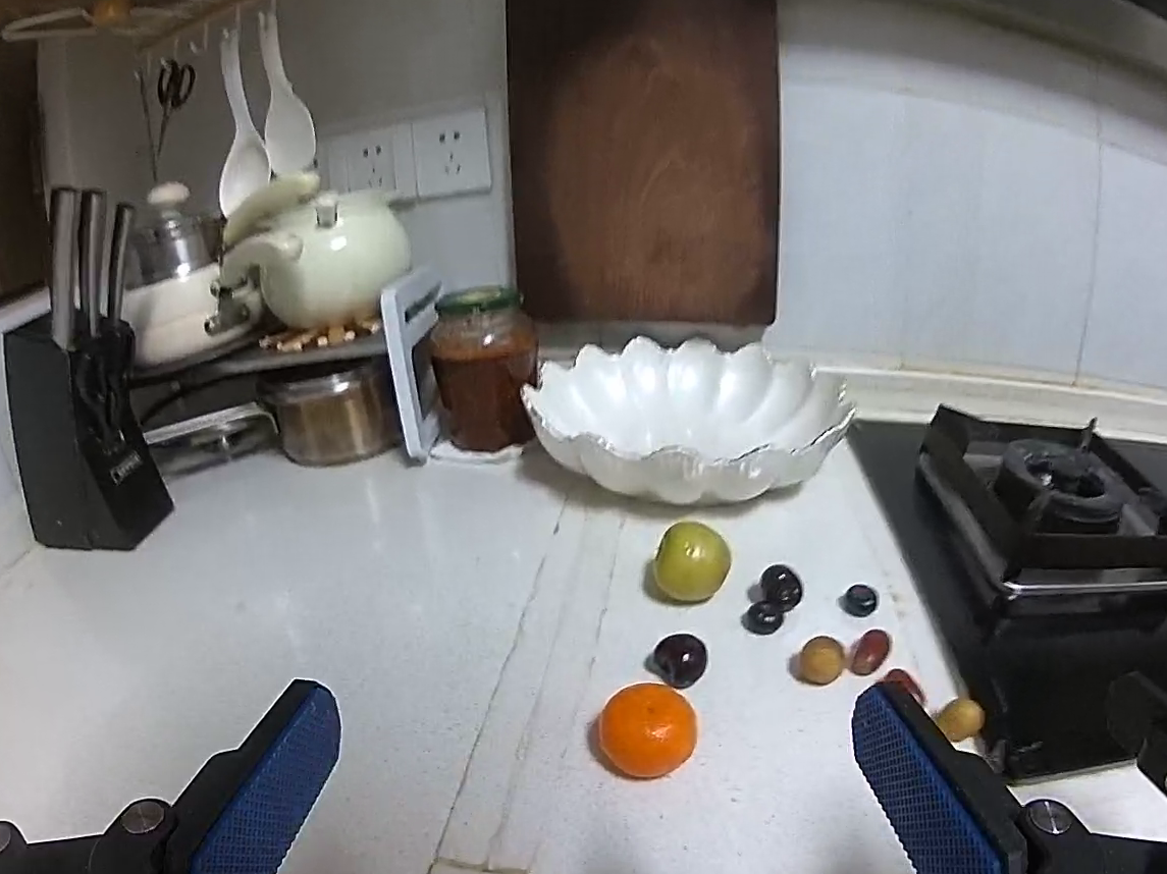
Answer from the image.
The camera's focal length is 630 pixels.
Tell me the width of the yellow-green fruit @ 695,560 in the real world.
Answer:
0.044 m
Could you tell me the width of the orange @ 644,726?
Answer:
0.045 m
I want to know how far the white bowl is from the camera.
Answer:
0.616 m
